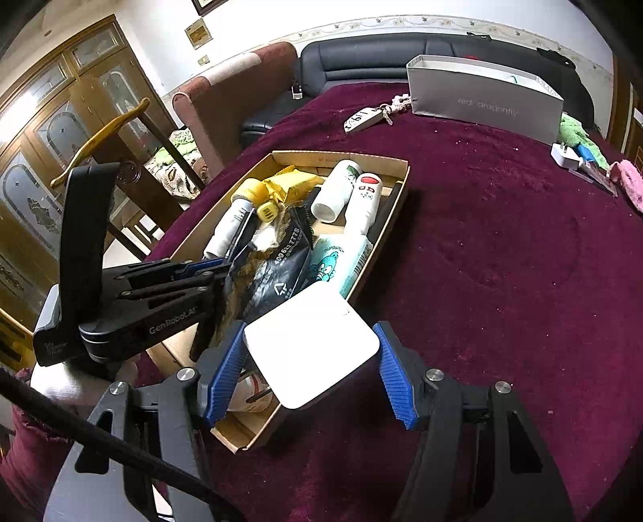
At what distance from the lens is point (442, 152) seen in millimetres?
286

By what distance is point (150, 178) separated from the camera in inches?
27.43

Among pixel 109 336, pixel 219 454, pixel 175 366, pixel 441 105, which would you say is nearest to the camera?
pixel 109 336

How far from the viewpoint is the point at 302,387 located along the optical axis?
0.301 ft

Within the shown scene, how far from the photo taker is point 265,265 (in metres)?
0.195

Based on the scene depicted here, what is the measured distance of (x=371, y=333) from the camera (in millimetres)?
103

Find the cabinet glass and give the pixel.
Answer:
(28,117)

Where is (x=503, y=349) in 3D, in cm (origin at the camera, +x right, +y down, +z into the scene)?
(15.2, 6.7, 14.0)

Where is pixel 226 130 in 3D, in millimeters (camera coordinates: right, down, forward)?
(-460, -745, 1189)

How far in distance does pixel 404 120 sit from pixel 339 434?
452 millimetres

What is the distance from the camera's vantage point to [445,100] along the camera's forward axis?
30.3cm

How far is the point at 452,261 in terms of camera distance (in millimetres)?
198

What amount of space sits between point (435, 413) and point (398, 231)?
201 millimetres

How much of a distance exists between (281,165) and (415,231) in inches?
8.54

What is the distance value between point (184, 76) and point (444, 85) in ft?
9.297

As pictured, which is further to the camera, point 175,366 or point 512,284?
point 175,366

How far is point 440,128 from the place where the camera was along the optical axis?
32.0 cm

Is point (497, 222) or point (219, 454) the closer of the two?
point (219, 454)
